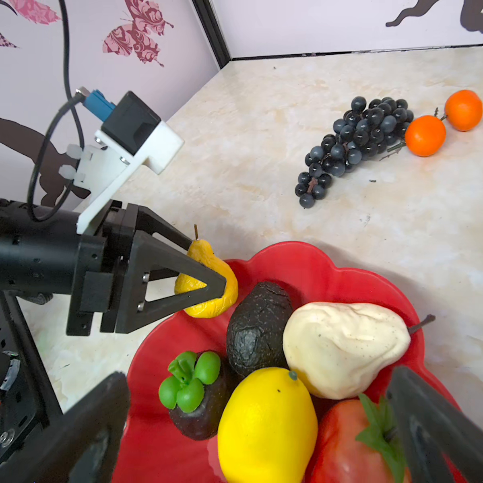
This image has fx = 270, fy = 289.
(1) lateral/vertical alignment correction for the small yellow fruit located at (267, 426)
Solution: 0.4 centimeters right, then 8.7 centimeters down
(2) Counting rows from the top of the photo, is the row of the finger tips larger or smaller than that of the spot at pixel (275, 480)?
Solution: smaller
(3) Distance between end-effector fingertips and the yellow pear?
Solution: 14.4 centimeters
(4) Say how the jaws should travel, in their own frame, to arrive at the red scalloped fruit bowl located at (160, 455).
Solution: 8.2 centimeters left, then 16.5 centimeters down, then 6.0 centimeters forward
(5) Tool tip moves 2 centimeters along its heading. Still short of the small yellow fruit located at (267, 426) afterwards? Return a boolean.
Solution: true
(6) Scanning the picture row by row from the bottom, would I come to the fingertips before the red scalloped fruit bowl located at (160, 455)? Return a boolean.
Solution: false
